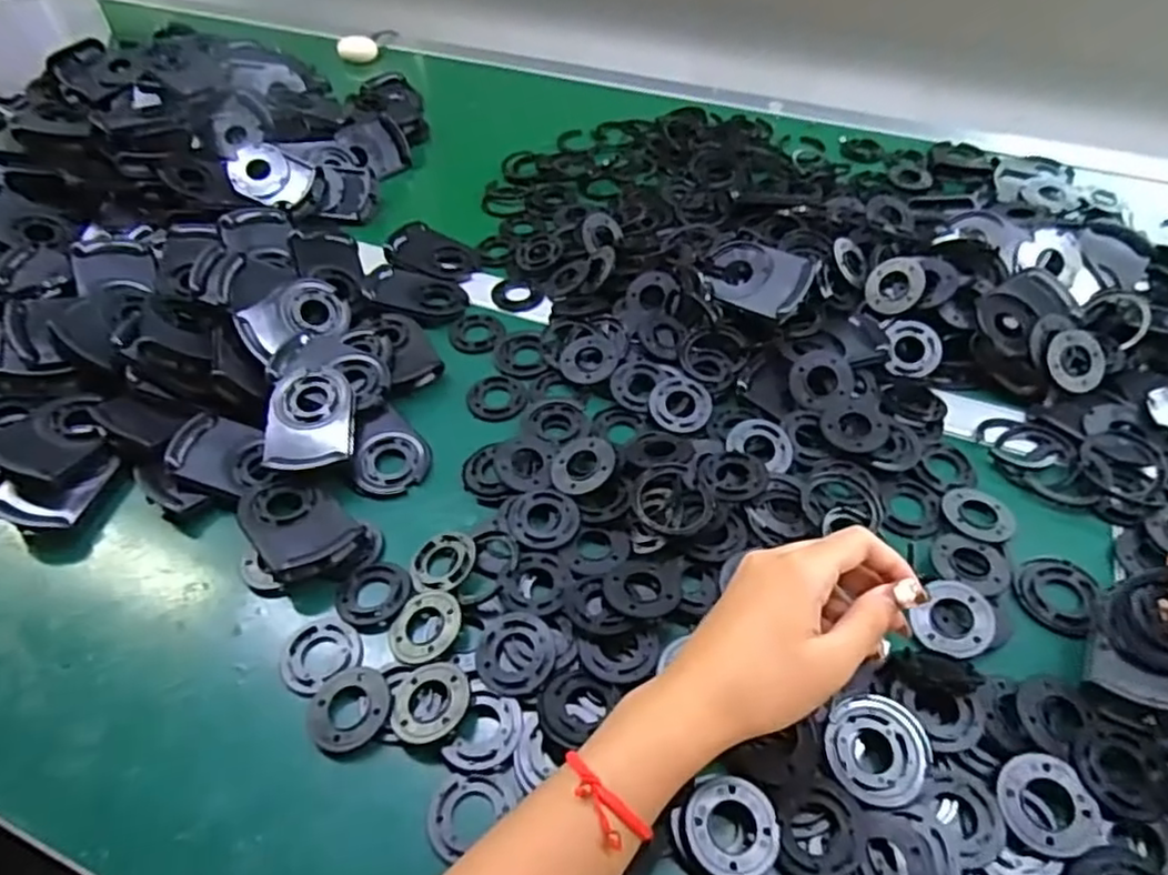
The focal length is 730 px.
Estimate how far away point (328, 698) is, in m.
0.391
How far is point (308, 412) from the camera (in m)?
0.505
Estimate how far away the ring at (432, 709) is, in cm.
39.0
